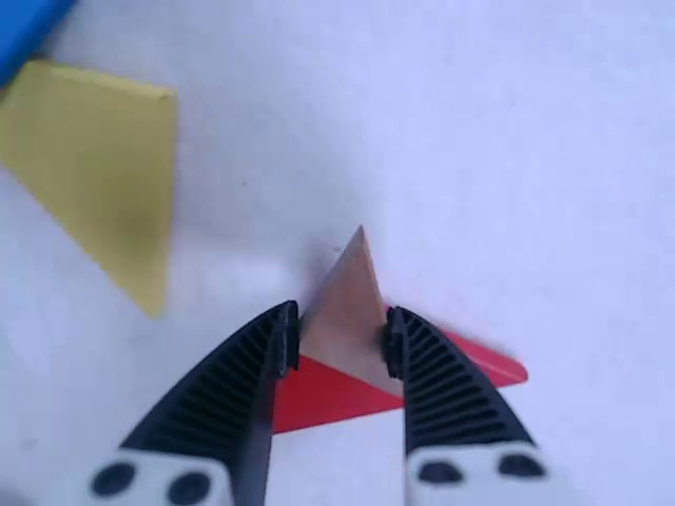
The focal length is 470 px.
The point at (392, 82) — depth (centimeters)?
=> 11.9 centimeters
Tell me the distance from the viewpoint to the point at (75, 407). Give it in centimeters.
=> 17.3 centimeters
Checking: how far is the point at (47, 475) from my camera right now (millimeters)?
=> 190 millimeters
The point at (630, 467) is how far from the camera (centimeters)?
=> 17.3 centimeters
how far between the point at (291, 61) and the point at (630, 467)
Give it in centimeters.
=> 18.0 centimeters
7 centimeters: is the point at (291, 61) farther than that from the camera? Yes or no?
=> yes
